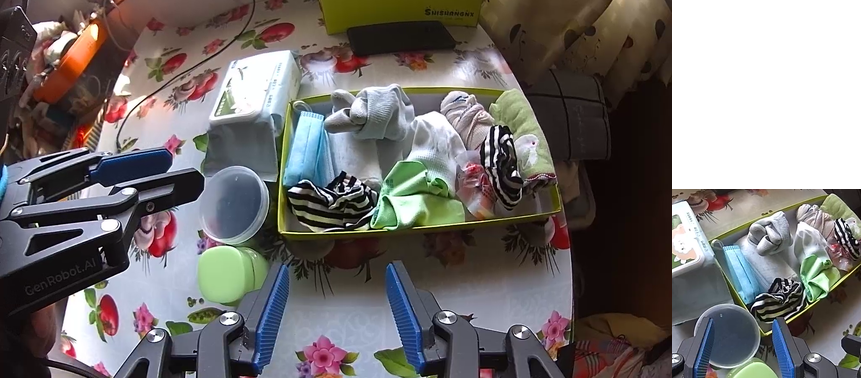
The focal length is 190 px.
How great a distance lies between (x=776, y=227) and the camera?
0.250 metres

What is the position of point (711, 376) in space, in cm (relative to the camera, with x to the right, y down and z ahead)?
(-6.9, 12.5, 22.2)

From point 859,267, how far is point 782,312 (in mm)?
205

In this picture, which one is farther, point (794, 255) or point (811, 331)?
point (794, 255)

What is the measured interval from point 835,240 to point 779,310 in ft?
0.532

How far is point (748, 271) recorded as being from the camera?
9.78 inches

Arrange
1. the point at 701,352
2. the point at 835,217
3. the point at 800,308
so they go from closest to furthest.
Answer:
the point at 701,352 < the point at 800,308 < the point at 835,217

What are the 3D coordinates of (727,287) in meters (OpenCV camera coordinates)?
(-0.049, 0.005, 0.233)

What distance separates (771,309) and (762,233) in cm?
10.1

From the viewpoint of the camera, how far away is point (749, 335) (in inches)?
7.81

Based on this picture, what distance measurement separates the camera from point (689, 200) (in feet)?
1.033

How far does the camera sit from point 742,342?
0.195 m

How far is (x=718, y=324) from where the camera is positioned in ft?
0.637

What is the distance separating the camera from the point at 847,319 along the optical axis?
298 millimetres

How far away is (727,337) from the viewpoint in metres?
0.193

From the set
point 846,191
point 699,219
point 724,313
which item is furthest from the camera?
point 846,191

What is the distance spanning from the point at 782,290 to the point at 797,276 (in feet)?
0.128

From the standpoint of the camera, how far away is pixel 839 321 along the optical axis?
293 mm

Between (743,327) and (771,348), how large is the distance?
0.255 ft

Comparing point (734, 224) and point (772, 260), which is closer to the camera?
point (772, 260)

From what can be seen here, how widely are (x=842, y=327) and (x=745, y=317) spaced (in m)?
0.178

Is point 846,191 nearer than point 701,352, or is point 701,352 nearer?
point 701,352

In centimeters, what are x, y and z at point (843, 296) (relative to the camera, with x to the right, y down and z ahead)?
(13.7, 2.4, 31.3)
